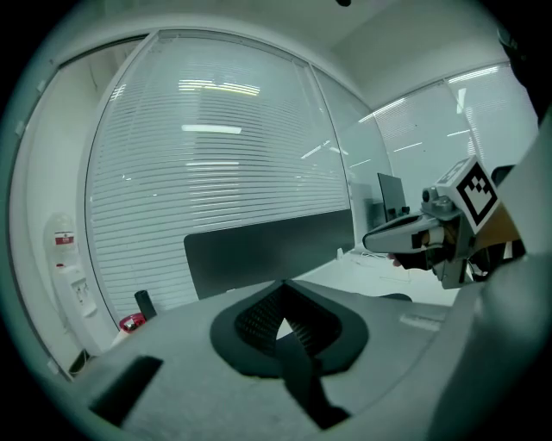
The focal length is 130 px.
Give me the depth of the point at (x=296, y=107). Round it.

59 centimetres.

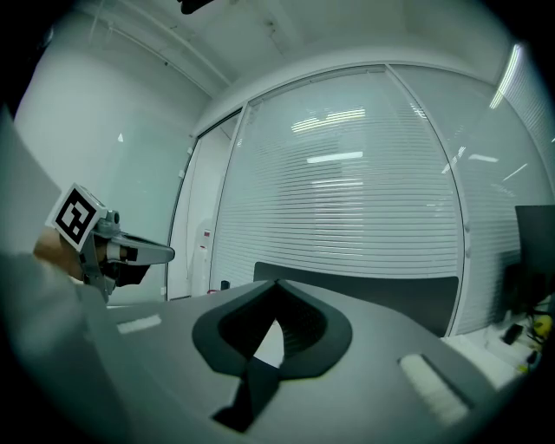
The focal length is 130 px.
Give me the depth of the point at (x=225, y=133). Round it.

216 centimetres.

